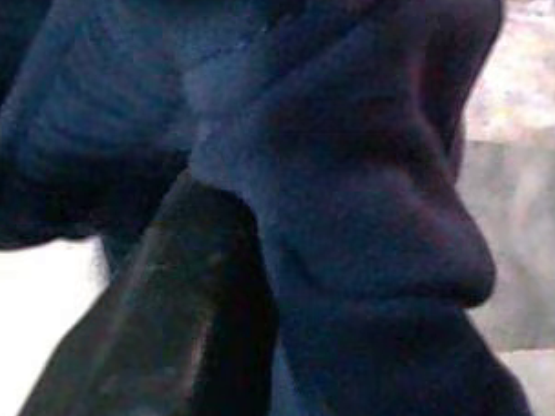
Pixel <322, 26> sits 73 millimeters from the camera.
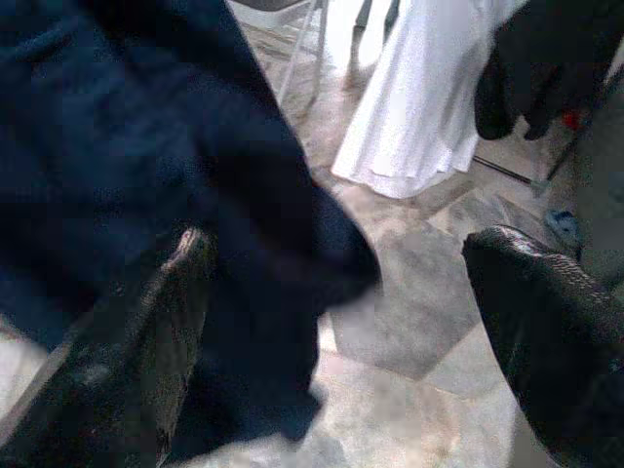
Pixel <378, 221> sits 1123 millimeters from the camera.
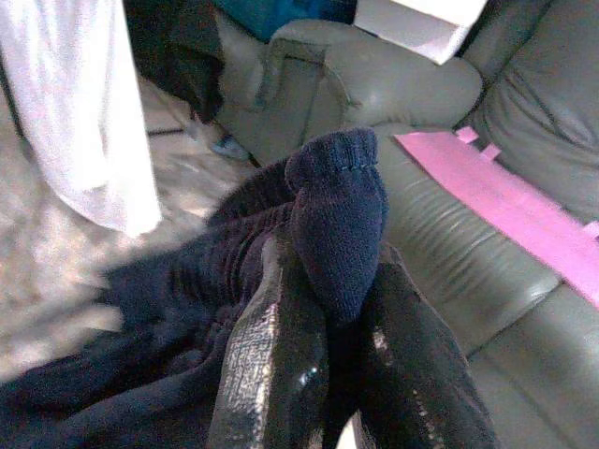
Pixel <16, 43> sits 595 millimeters from the camera.
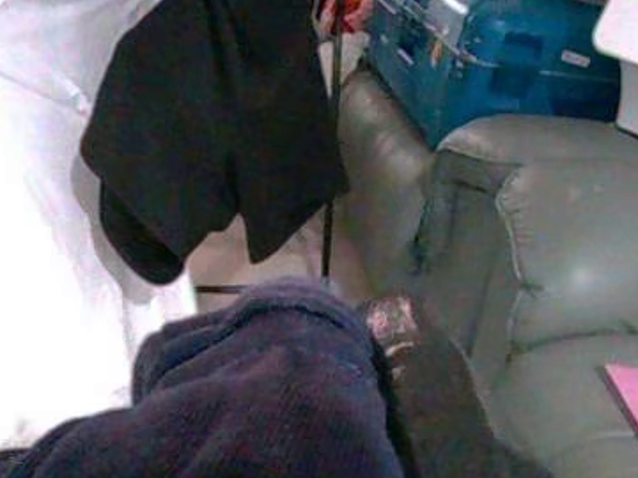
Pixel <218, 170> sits 931 millimeters from the camera.
